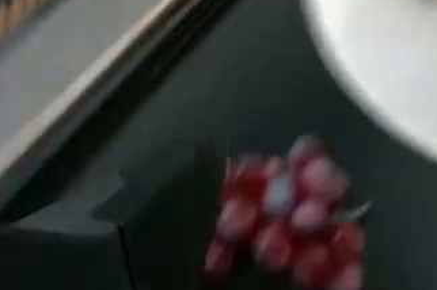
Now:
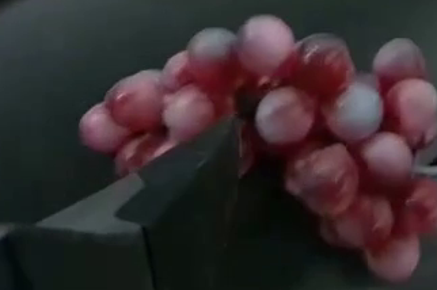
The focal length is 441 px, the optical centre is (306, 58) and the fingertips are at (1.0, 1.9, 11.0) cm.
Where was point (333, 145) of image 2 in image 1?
[271, 225]
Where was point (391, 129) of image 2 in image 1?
[306, 198]
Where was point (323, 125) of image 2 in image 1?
[262, 213]
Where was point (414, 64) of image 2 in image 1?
[314, 149]
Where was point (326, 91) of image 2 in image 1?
[255, 193]
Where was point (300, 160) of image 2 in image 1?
[254, 241]
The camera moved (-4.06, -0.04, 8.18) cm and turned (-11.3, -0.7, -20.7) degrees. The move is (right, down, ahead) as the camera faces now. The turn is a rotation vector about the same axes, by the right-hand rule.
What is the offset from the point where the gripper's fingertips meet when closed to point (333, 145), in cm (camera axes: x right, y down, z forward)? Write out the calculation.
Match in image 1: (271, 225)
Lens distortion: small
With the camera's turn undone = (271, 225) rotated by (11.3, 0.7, 20.7) degrees = (239, 112)
Parallax in x = 239 - 333 = -94 px
Pixels from centre = 239 - 306 = -67 px
Depth = (focal length × move right - pixels from centre × move ahead) / parallax = (441 × (-4.06) - (-67) × 8.18) / (-94) = (-1790.46 - (-548.06)) / (-94) = -1242.4 / (-94) = 13.2 cm
Right of the camera = (x - centre x) × depth / focal length = (333 - 306) × 13.2 / 441 = 0.8 cm
Down from the camera = (y - centre y) × depth / focal length = (145 - 58) × 13.2 / 441 = 2.6 cm
Offset = (right, down, depth) - fingertips = (0.8, 2.6, 13.2) - (1.0, 1.9, 11.0) = (-0.2, 0.7, 2.2) cm
Between the fingers? no
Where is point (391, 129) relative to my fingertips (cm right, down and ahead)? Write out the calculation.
Match in image 1: (306, 198)
Lens distortion: small
With the camera's turn undone = (306, 198) rotated by (11.3, 0.7, 20.7) degrees = (279, 101)
Parallax in x = 279 - 391 = -112 px
Pixels from centre = 279 - 306 = -27 px
Depth = (focal length × move right - pixels from centre × move ahead) / parallax = (441 × (-4.06) - (-27) × 8.18) / (-112) = (-1790.46 - (-220.86)) / (-112) = -1569.6 / (-112) = 14.0 cm
Right of the camera = (x - centre x) × depth / focal length = (391 - 306) × 14.0 / 441 = 2.7 cm
Down from the camera = (y - centre y) × depth / focal length = (129 - 58) × 14.0 / 441 = 2.3 cm
Offset = (right, down, depth) - fingertips = (2.7, 2.3, 14.0) - (1.0, 1.9, 11.0) = (1.7, 0.4, 3.0) cm
Between the fingers? no
